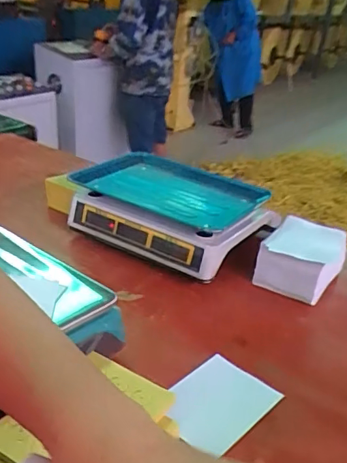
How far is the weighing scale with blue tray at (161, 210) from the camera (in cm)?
93.5
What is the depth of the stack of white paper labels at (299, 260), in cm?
86.6
